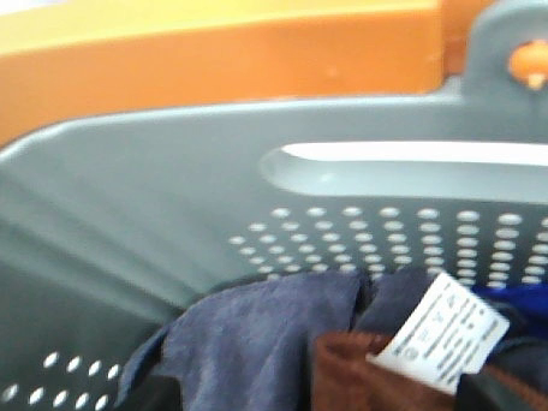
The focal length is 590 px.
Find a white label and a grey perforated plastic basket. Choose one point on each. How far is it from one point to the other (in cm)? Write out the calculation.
White label: pixel (438, 333), depth ≈ 17.0 cm
Grey perforated plastic basket: pixel (114, 230), depth ≈ 16.4 cm
Difference across the image ≈ 9.5 cm
Depth difference = 17.0 - 16.4 = 0.6 cm
Straight-line distance = √(difference across the image² + depth difference²) = √(9.5² + 0.6²) = 9.5 cm
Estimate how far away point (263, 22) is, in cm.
9.3
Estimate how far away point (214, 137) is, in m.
0.125
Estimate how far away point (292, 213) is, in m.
0.163
